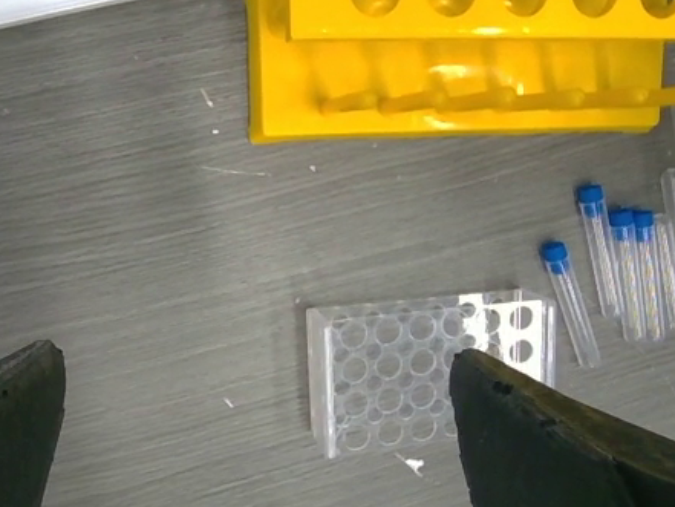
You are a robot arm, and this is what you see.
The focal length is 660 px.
Quick one: depth of the yellow test-tube rack at pixel (444, 85)?
A: 10.6 centimetres B: 19.5 centimetres C: 66.4 centimetres D: 36.0 centimetres

D: 36.0 centimetres

Say whether point (303, 463) is located less than 83 centimetres from the camera that shot this.
A: No B: Yes

B: Yes

how far away is point (37, 495) from the camera in this shot
A: 38.9 centimetres B: 12.5 centimetres C: 22.0 centimetres

B: 12.5 centimetres

ok so point (8, 444) and point (377, 210), which one is further away from the camera in this shot
A: point (377, 210) B: point (8, 444)

A: point (377, 210)

How far back from the lens is point (446, 81)?
A: 22.5 centimetres B: 36.0 centimetres C: 57.7 centimetres

B: 36.0 centimetres

I want to know how far point (580, 247) is from the camera.
A: 60.6 centimetres B: 19.0 centimetres C: 41.2 centimetres D: 28.0 centimetres

C: 41.2 centimetres

Using depth, how far is the yellow test-tube rack at pixel (444, 85) from point (37, 495)?
A: 29.6 centimetres B: 61.7 centimetres

A: 29.6 centimetres

